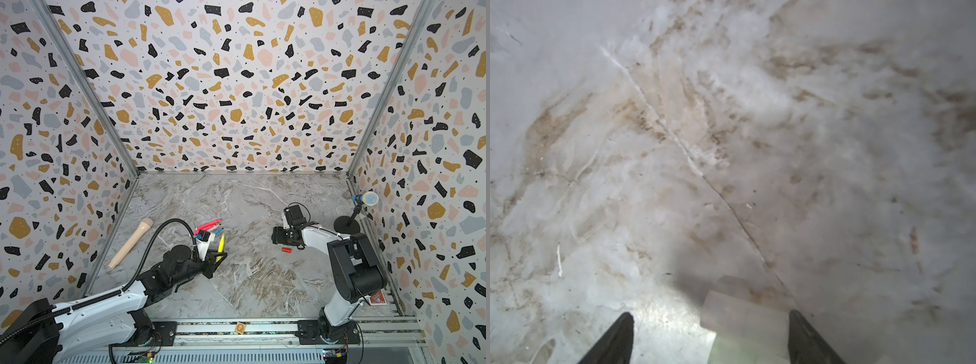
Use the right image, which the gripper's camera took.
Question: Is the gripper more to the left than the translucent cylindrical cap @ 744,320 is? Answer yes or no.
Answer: Yes.

